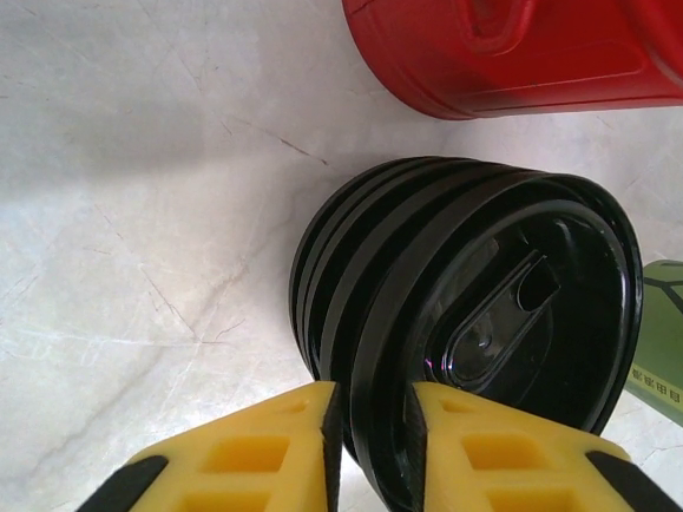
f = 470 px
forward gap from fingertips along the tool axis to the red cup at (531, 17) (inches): 0.8
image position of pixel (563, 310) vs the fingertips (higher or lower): higher
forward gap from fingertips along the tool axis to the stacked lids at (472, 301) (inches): 1.2
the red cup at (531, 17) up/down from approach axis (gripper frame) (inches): up: 2.8
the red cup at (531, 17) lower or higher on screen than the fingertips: higher
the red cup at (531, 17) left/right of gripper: right
